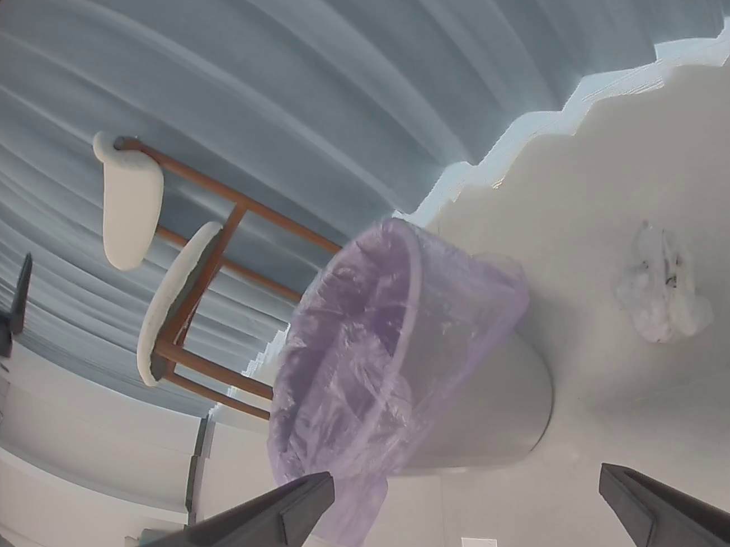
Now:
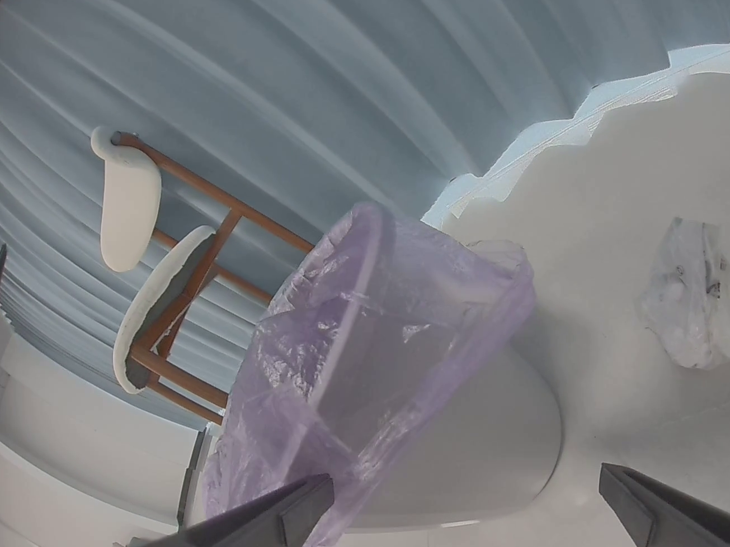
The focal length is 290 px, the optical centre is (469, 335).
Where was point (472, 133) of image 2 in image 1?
[466, 125]
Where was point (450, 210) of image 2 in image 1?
[446, 195]
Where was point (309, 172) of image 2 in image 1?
[310, 164]
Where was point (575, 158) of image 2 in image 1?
[564, 150]
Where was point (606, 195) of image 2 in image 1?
[591, 188]
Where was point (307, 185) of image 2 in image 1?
[309, 176]
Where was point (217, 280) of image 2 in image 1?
[222, 271]
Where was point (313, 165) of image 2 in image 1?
[314, 157]
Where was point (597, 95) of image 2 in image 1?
[586, 86]
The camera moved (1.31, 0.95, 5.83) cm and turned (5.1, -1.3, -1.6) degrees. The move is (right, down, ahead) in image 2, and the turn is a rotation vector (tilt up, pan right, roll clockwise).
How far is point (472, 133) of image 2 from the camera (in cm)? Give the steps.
Same point in image 1: (466, 125)
Lens distortion: too large to triangulate
Estimated depth ≈ 51.0 cm
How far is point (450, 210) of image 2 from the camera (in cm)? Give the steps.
Same point in image 1: (446, 195)
Lens distortion: too large to triangulate
Estimated depth ≈ 65.8 cm
